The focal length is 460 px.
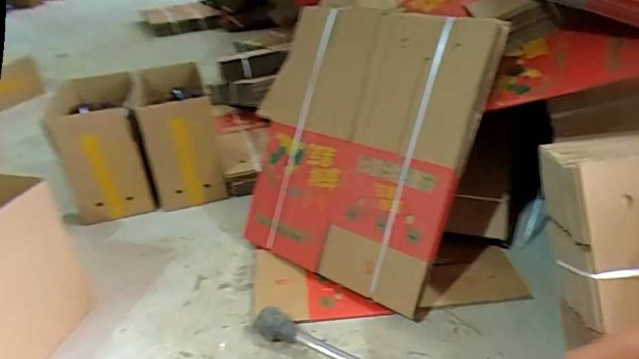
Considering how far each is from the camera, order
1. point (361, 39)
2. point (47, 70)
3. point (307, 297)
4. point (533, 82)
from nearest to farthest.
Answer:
point (533, 82), point (307, 297), point (361, 39), point (47, 70)

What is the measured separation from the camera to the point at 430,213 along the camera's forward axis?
0.934 meters

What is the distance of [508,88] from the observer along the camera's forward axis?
0.982 m

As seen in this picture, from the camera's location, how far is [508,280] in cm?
107.2

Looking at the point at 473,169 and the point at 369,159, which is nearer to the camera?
the point at 369,159

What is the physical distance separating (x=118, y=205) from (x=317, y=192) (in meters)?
0.620

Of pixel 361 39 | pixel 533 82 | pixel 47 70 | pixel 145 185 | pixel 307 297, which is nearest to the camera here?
pixel 533 82

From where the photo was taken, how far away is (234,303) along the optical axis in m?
1.045

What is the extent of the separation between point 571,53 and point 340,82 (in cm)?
63.9

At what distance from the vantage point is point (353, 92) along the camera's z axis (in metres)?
1.418

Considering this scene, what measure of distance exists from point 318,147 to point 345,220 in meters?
0.194

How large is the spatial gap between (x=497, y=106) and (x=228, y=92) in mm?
1130

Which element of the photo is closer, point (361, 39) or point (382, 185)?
point (382, 185)

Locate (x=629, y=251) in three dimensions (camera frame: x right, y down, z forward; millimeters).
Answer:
(448, 104, 667)

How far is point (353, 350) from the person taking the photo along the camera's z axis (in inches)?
37.07

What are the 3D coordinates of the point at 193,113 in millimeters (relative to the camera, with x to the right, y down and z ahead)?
(-341, -179, 1253)

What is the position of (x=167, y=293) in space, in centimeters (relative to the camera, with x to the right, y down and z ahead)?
(-35.5, 26.5, 107.8)

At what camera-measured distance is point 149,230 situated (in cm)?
126.6

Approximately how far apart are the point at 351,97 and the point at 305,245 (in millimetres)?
560

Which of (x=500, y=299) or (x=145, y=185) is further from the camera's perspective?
(x=145, y=185)

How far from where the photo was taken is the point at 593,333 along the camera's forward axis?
2.245ft

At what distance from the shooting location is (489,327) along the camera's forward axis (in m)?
0.975

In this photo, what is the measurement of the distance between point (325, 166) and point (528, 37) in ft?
1.771
